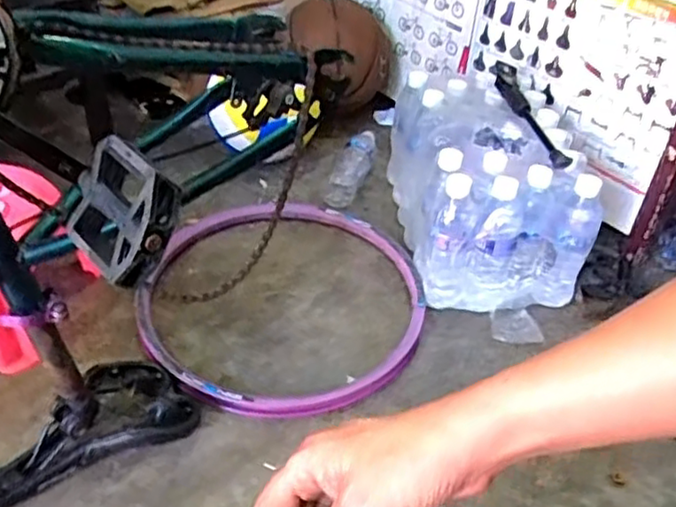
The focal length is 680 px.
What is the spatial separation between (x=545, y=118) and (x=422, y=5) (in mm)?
401

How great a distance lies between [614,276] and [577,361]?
0.804 m

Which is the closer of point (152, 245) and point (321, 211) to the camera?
point (152, 245)

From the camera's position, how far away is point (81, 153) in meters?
1.354

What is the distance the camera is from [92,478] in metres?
0.785

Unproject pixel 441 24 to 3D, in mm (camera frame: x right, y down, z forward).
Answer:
(195, -432, 1280)

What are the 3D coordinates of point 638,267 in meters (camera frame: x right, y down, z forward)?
(0.480, 0.022, 1.082)

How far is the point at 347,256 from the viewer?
1.098m

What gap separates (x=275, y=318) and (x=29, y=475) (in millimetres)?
376

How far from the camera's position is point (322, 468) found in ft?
1.198

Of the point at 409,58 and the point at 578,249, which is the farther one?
the point at 409,58

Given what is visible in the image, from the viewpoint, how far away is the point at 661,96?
1.001 m

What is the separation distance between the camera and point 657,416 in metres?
0.323

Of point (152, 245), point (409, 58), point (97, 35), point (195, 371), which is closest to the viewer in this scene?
point (152, 245)

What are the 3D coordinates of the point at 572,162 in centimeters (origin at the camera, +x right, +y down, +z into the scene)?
(32.6, -12.6, 94.2)

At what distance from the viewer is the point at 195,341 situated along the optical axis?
0.939m

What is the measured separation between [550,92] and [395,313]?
47.0 cm

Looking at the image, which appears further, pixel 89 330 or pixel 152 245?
pixel 89 330

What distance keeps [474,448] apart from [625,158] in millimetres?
884

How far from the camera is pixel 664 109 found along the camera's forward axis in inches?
39.63

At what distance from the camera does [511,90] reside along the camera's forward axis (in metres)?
1.074

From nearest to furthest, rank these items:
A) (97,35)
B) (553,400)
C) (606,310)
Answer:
1. (553,400)
2. (97,35)
3. (606,310)

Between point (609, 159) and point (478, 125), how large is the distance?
24.9cm
